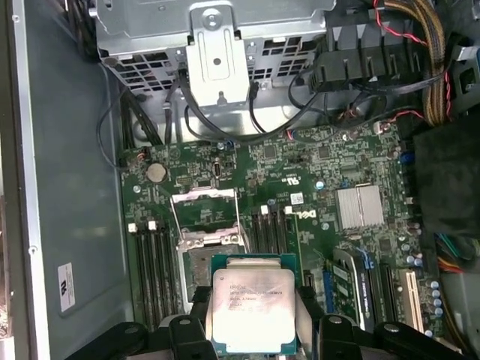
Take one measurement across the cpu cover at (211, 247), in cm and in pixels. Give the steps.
True size ≈ 7.4 cm
Opposite edges: (177, 251), (247, 243)
Size in the image = √((247 - 177)² + (251 - 243)²) = 70 px
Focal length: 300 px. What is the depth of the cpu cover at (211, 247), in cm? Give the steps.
Distance = focal length · true size / size in the image = 300 · 7.4 / 70 = 31.7 cm
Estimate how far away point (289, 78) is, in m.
0.34
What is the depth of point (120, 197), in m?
0.31
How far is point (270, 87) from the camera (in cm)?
33.9
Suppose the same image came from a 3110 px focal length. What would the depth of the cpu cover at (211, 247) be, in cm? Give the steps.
Distance = focal length · true size / size in the image = 3110 · 7.4 / 70 = 328.8 cm
